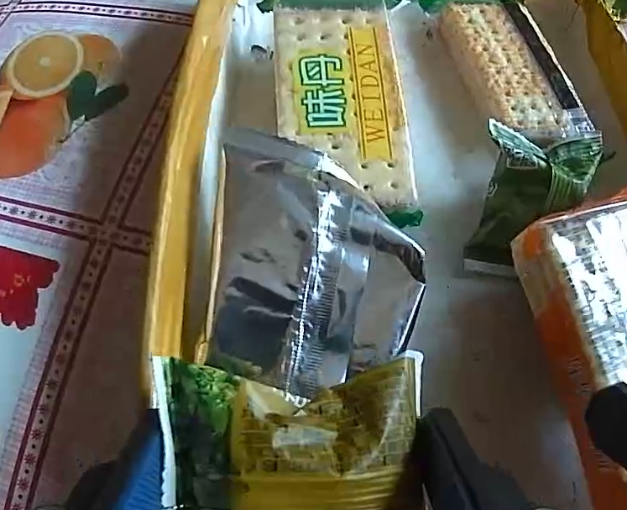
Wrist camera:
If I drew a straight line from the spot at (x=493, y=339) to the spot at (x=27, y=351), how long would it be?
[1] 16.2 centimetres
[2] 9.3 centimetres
1
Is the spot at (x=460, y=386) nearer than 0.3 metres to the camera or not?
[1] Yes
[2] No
1
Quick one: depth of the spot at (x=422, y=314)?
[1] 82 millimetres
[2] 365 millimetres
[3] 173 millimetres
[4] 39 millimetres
3
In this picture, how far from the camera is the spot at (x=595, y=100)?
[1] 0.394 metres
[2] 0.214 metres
2
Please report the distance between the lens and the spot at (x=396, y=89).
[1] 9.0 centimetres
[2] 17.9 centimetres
2
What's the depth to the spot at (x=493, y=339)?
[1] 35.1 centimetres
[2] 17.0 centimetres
2
